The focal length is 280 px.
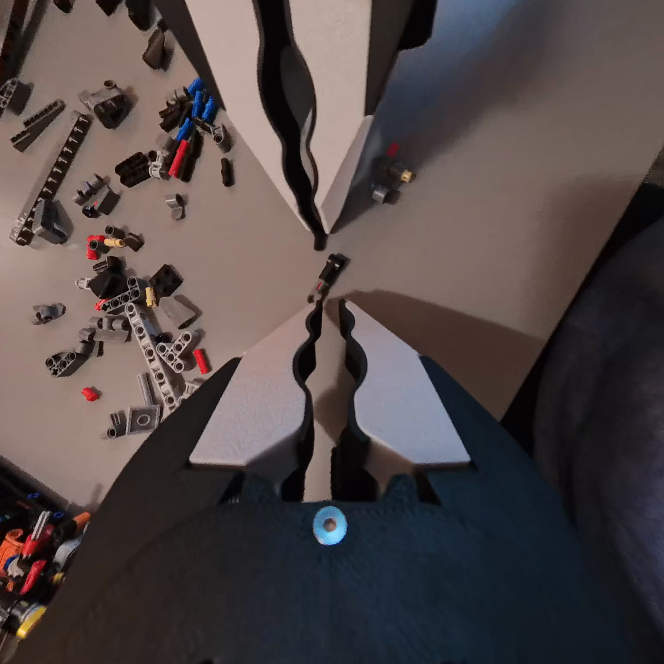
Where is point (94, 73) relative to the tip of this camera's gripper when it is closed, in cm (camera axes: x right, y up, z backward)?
(-17.2, 17.2, -5.0)

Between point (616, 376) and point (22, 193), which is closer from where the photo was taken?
point (616, 376)

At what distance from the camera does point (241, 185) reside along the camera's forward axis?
0.17m

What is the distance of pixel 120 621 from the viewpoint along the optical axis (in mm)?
39

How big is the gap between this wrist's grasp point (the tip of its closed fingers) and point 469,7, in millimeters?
180

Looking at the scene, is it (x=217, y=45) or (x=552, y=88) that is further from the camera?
(x=552, y=88)

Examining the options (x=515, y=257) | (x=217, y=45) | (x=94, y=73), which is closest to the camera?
(x=217, y=45)

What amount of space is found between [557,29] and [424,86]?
0.07 metres

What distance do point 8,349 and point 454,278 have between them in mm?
307

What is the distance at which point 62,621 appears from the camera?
42mm

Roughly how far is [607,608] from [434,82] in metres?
0.21

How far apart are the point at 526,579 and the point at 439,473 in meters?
0.02

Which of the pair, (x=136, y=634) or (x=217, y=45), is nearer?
(x=136, y=634)

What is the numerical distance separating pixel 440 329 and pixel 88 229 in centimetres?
24.3

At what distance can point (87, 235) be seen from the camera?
0.638 ft

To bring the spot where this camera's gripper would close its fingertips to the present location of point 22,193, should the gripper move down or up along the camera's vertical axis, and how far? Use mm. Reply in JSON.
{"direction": "up", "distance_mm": 88}

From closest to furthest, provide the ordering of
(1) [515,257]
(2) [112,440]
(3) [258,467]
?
(3) [258,467], (1) [515,257], (2) [112,440]

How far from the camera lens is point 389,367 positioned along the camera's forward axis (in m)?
0.09

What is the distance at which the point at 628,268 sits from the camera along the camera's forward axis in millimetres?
153

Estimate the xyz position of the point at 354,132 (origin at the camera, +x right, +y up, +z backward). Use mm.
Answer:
(8, 75, -105)

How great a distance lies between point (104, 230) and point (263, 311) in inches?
4.78

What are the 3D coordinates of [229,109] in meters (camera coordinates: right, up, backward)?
(-0.042, 0.090, -0.113)

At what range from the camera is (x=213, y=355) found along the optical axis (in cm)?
17.1

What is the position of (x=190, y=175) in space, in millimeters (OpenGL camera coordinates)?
(-92, 102, -181)

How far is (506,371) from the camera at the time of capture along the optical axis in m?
0.14

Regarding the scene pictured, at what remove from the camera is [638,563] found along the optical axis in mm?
117

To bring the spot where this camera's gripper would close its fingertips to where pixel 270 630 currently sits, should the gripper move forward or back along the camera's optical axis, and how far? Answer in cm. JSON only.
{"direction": "back", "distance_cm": 11.3}
